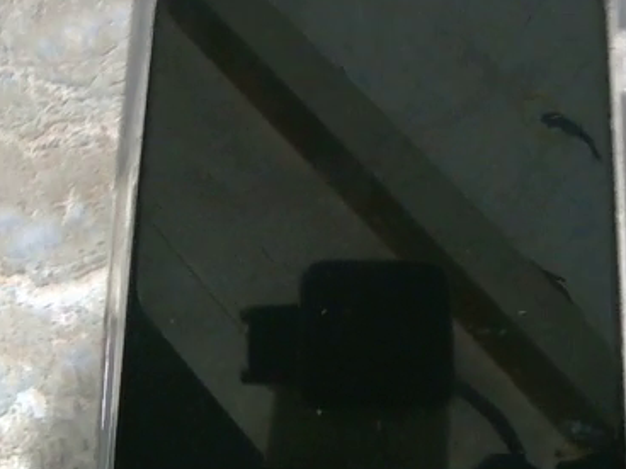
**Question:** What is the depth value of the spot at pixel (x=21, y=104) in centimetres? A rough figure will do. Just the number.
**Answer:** 11

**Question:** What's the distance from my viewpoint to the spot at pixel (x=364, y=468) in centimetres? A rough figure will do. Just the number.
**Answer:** 10

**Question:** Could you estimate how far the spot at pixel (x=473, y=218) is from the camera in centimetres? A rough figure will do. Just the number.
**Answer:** 10

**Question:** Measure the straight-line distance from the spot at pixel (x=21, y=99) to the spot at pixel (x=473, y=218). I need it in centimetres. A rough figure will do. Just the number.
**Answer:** 8

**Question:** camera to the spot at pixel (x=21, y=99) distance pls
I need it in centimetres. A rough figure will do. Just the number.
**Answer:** 11

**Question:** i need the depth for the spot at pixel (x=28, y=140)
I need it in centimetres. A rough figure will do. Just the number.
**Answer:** 11

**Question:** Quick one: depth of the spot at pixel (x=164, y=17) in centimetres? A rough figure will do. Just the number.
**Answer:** 11

